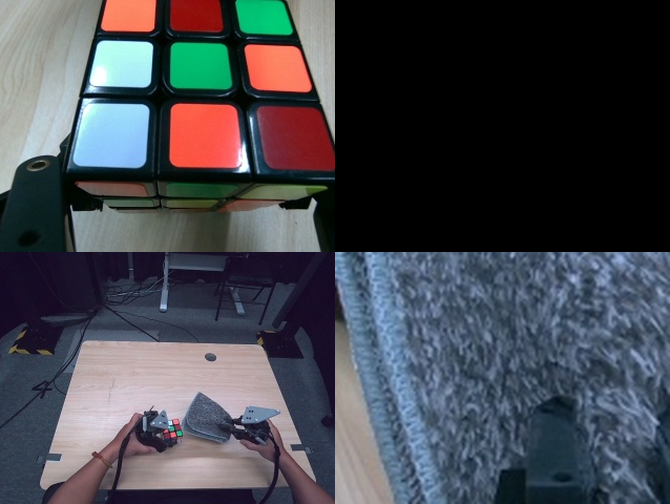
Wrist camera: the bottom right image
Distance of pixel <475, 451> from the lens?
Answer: 10.7 centimetres
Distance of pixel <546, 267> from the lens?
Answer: 12.0 centimetres
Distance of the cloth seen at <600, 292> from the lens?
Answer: 11.2 centimetres
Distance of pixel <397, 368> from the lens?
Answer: 12.3 centimetres
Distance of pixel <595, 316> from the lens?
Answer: 10.9 centimetres
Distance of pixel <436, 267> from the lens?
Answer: 13.3 centimetres
